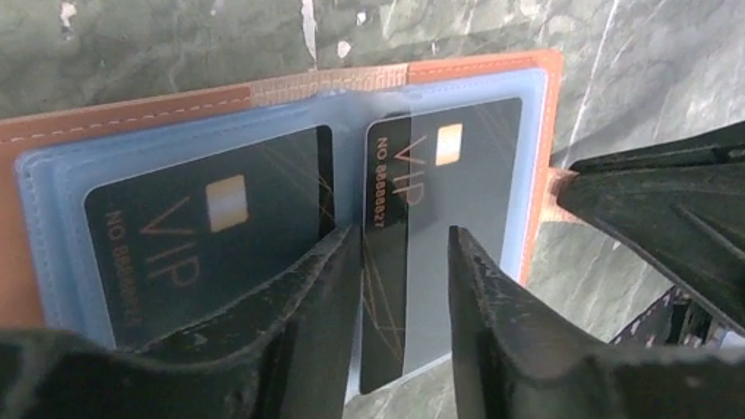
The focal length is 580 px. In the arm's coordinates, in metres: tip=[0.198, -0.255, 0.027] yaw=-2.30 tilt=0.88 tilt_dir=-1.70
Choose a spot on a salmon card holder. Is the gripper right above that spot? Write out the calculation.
Salmon card holder: at (155, 224)
Where the gripper would land: (380, 215)
Gap right in the image: about -0.058 m
Gap up in the image: about 0.018 m
Image right, in the arm's axes = (cos(yaw), sin(yaw)) = (cos(-2.30), sin(-2.30)) = (-0.666, -0.746)
Image up, in the arm's axes = (-sin(yaw), cos(yaw)) = (0.746, -0.666)
Move = gap right * image right + gap up * image up = -0.058 * (-0.666, -0.746) + 0.018 * (0.746, -0.666) = (0.052, 0.031) m
Goal = tip + move = (0.198, -0.255) + (0.052, 0.031) = (0.250, -0.224) m
Length of the move = sqrt(0.052^2 + 0.031^2) = 0.061 m
Lined up (within 0.02 m)? 0.061 >= 0.02, so no
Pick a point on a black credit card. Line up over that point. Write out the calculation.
Black credit card: at (188, 235)
Where the gripper would land: (380, 215)
Gap right in the image: about -0.052 m
Gap up in the image: about 0.014 m (as if seen from straight overhead; perspective puts the point's pixel below the landing spot)
Image right, in the arm's axes = (cos(yaw), sin(yaw)) = (cos(-2.30), sin(-2.30)) = (-0.666, -0.746)
Image up, in the arm's axes = (-sin(yaw), cos(yaw)) = (0.746, -0.666)
Move = gap right * image right + gap up * image up = -0.052 * (-0.666, -0.746) + 0.014 * (0.746, -0.666) = (0.045, 0.029) m
Goal = tip + move = (0.198, -0.255) + (0.045, 0.029) = (0.243, -0.226) m
Length of the move = sqrt(0.045^2 + 0.029^2) = 0.054 m
Already lined up (within 0.02 m)? 0.054 >= 0.02, so no
